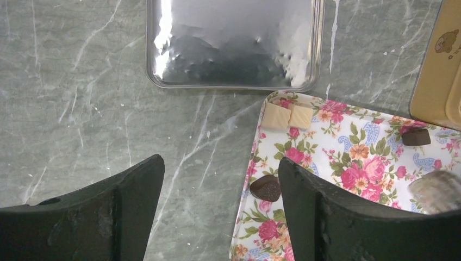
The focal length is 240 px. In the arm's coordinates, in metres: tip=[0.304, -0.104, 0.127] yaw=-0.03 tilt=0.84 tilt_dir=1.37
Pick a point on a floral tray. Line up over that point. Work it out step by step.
Floral tray: at (349, 149)
Where the gripper would land: (205, 141)
Gap right in the picture ≈ 0.173 m
Gap up in the picture ≈ -0.011 m
Picture right, in the arm's axes = (cos(yaw), sin(yaw)) = (cos(-0.03), sin(-0.03)) = (1.000, -0.030)
Picture up, in the arm's axes = (-sin(yaw), cos(yaw)) = (0.030, 1.000)
Move = gap right * picture right + gap up * picture up = 0.173 * (1.000, -0.030) + (-0.011) * (0.030, 1.000) = (0.173, -0.016) m
New position = tip + move = (0.304, -0.104) + (0.173, -0.016) = (0.477, -0.120) m
Distance to move = sqrt(0.173^2 + (-0.016)^2) = 0.174 m
Lined up before moving (within 0.02 m)? 0.174 >= 0.02, so no
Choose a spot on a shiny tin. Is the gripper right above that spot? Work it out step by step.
Shiny tin: at (224, 43)
Where the gripper would land: (205, 141)
Gap right in the picture ≈ 0.020 m
Gap up in the picture ≈ 0.106 m
Picture right, in the arm's axes = (cos(yaw), sin(yaw)) = (cos(-0.03), sin(-0.03)) = (1.000, -0.030)
Picture up, in the arm's axes = (-sin(yaw), cos(yaw)) = (0.030, 1.000)
Move = gap right * picture right + gap up * picture up = 0.020 * (1.000, -0.030) + 0.106 * (0.030, 1.000) = (0.023, 0.105) m
New position = tip + move = (0.304, -0.104) + (0.023, 0.105) = (0.327, 0.001) m
Distance to move = sqrt(0.023^2 + 0.105^2) = 0.107 m
Lined up (within 0.02 m)? 0.107 >= 0.02, so no
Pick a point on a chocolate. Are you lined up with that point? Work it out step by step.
Chocolate: at (265, 187)
Where the gripper would land: (205, 141)
Gap right in the picture ≈ 0.066 m
Gap up in the picture ≈ -0.051 m
Picture right, in the arm's axes = (cos(yaw), sin(yaw)) = (cos(-0.03), sin(-0.03)) = (1.000, -0.030)
Picture up, in the arm's axes = (-sin(yaw), cos(yaw)) = (0.030, 1.000)
Move = gap right * picture right + gap up * picture up = 0.066 * (1.000, -0.030) + (-0.051) * (0.030, 1.000) = (0.064, -0.053) m
New position = tip + move = (0.304, -0.104) + (0.064, -0.053) = (0.368, -0.157) m
Distance to move = sqrt(0.064^2 + (-0.053)^2) = 0.083 m
Lined up (within 0.02 m)? 0.083 >= 0.02, so no
